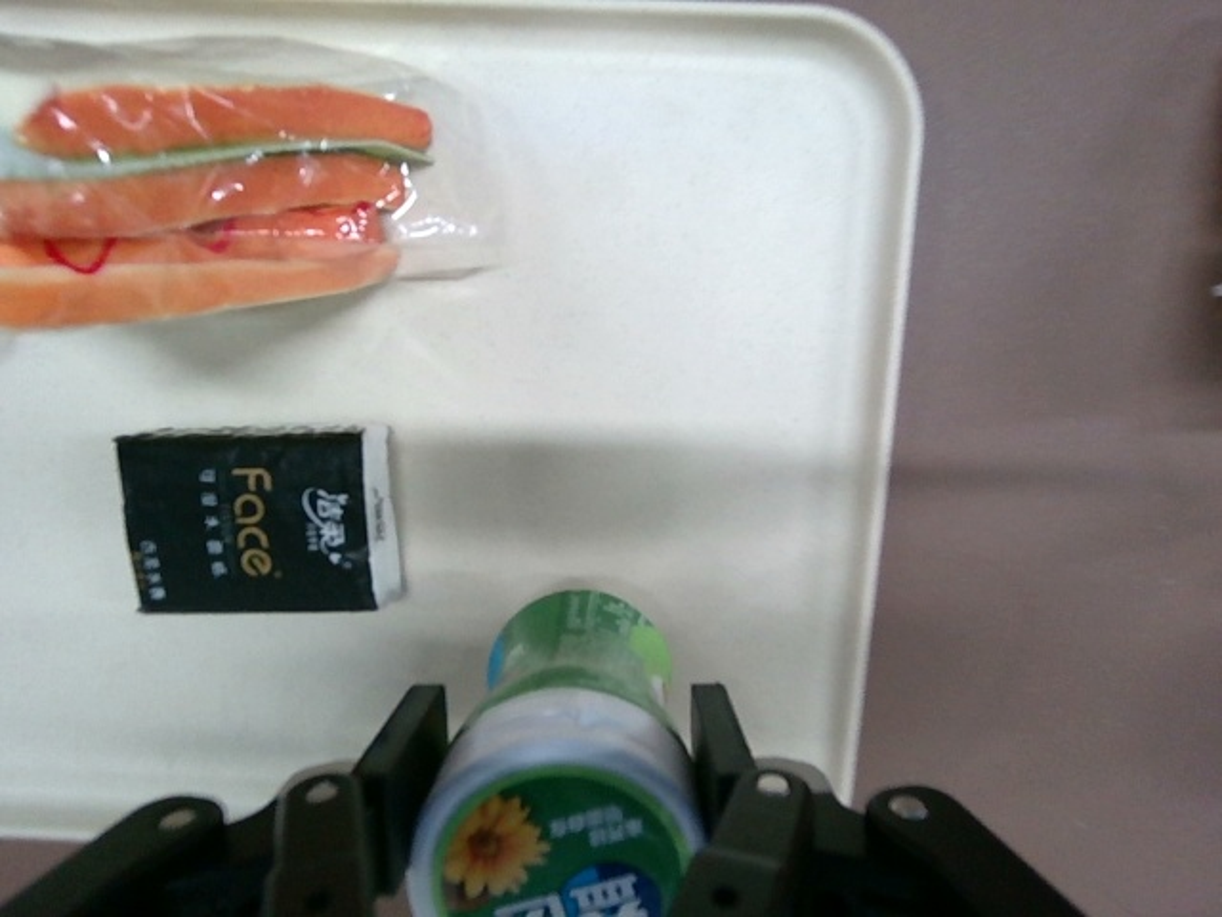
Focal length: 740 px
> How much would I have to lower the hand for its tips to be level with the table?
The fingertips are 8.4 centimetres off the table.
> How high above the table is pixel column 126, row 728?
Measured up from the table, pixel column 126, row 728 is at 0.0 centimetres.
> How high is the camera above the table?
The lens's height over the table is 22.8 centimetres.
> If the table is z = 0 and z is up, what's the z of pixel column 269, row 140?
Relative to the table, the height of pixel column 269, row 140 is 5.9 centimetres.
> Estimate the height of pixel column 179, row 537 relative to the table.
Pixel column 179, row 537 is 3.0 centimetres above the table.
